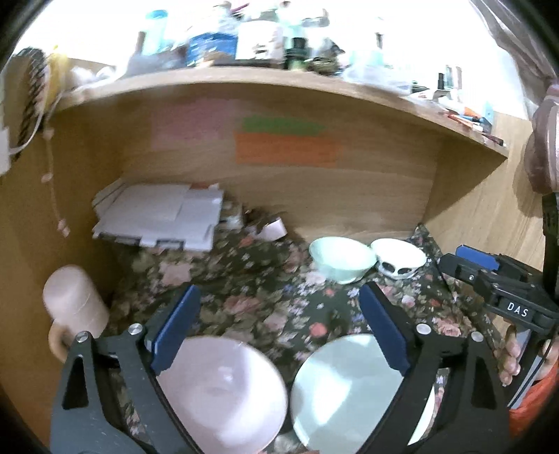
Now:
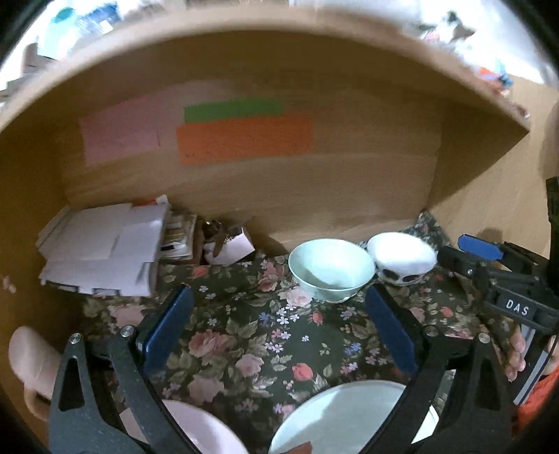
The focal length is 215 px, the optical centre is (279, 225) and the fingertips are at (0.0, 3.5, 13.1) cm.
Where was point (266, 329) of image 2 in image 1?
[289, 297]
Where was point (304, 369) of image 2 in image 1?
[319, 327]
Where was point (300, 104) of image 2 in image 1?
[331, 130]
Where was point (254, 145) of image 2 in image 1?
[294, 156]
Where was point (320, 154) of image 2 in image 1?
[343, 169]
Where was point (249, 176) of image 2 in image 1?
[287, 178]
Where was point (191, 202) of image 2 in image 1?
[238, 193]
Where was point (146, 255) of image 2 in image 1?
[211, 220]
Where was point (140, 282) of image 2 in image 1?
[206, 238]
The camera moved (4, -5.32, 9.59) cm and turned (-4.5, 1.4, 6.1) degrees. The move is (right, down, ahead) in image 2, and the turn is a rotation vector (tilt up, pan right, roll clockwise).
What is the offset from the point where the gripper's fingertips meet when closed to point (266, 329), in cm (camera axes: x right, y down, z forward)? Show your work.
Same point in image 1: (289, 297)
Lens distortion: too large to triangulate
Depth ≈ 28.3 cm
Right of the camera ≈ -1.9 cm
Down from the camera ≈ 15.1 cm
From the fingertips = (right, down, depth) - fingertips = (-1.9, 15.1, 28.3) - (0.0, 3.5, 13.1) = (-1.9, 11.6, 15.2) cm
Between the fingers? no
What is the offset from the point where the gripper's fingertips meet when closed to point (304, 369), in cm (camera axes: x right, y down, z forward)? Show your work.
Same point in image 1: (319, 327)
Lens distortion: too large to triangulate
Depth ≈ 23.0 cm
Right of the camera ≈ 3.3 cm
Down from the camera ≈ 18.6 cm
From the fingertips = (right, down, depth) - fingertips = (3.3, 18.6, 23.0) - (0.0, 3.5, 13.1) = (3.3, 15.1, 9.9) cm
Between the fingers? no
